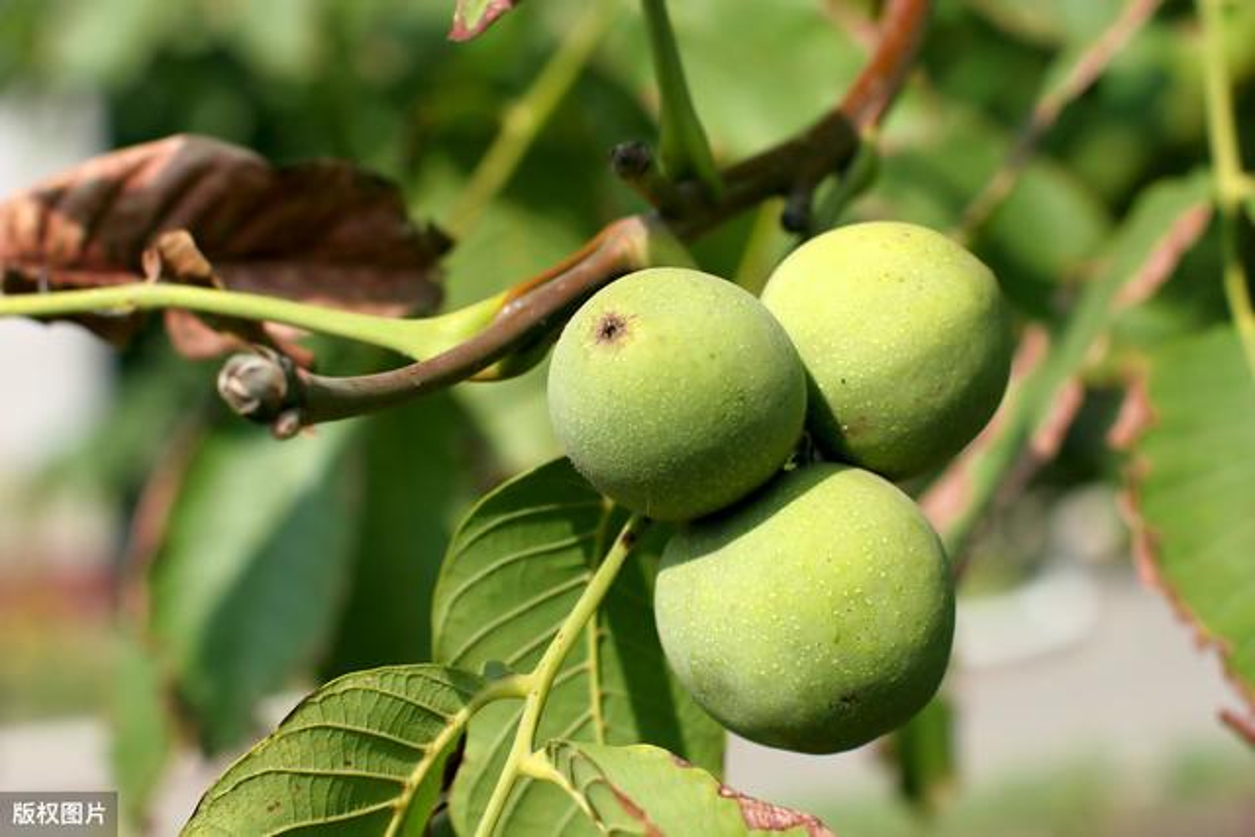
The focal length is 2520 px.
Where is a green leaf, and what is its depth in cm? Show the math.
Location: (1073, 347)
Edge pixels: (940, 532), (1199, 175)
Apparent size = sqrt((1199 - 940)**2 + (532 - 175)**2) = 441 px
Actual size ~ 8.8 cm
Distance from the camera = focal length * actual size / apparent size = 2520 * 8.8 / 441 = 50.3 cm
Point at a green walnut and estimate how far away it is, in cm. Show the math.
Location: (810, 612)
Edge pixels: (661, 640), (952, 585)
Apparent size = sqrt((952 - 661)**2 + (640 - 585)**2) = 296 px
Actual size ~ 4.4 cm
Distance from the camera = focal length * actual size / apparent size = 2520 * 4.4 / 296 = 37.5 cm
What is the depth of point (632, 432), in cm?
37.5
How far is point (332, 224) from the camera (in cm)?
46.7
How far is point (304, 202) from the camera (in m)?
0.465
